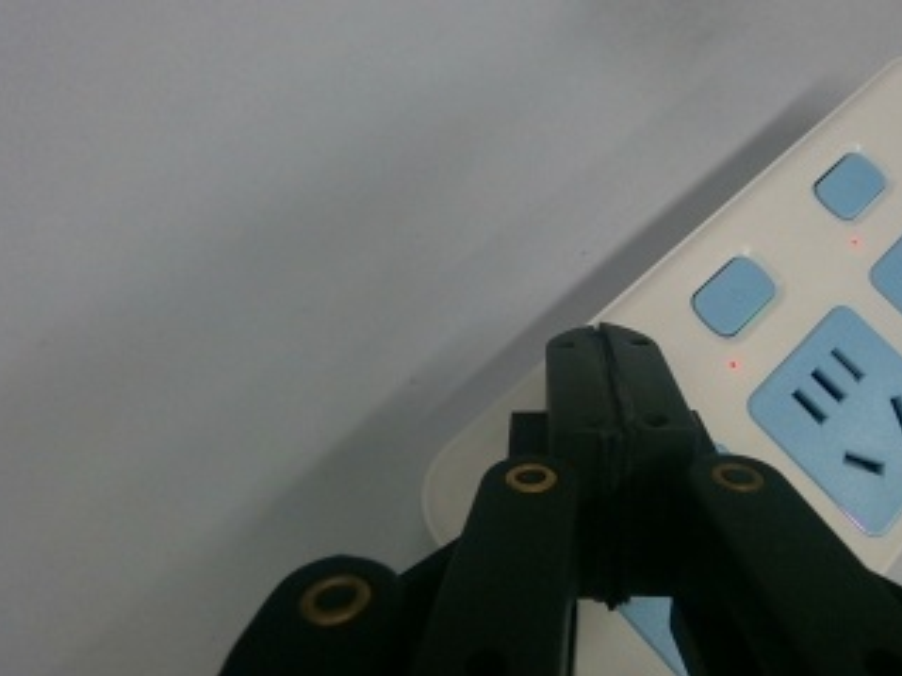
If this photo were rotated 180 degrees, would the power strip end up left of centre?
Yes.
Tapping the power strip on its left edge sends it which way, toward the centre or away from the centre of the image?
Away from the centre.
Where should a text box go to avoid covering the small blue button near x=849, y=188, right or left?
Left.
